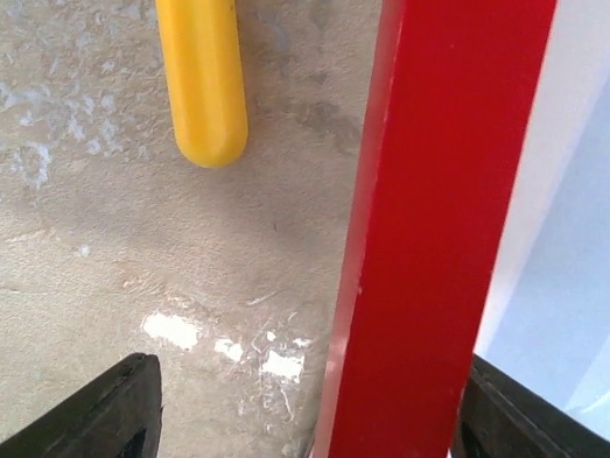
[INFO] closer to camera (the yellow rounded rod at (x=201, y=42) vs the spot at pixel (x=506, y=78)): the spot at pixel (x=506, y=78)
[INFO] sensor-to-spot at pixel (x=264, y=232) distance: 12.6 centimetres
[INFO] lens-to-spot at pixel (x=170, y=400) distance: 13.9 centimetres
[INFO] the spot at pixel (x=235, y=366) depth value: 13.6 centimetres
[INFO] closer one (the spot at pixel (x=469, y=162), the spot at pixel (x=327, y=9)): the spot at pixel (x=469, y=162)
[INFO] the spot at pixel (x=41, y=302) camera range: 13.1 centimetres
